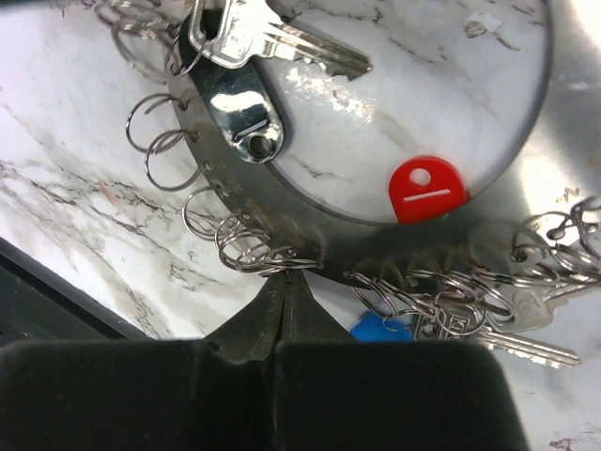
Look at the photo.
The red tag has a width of 2 cm.
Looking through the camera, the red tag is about 11 cm away.
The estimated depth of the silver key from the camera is 11 cm.
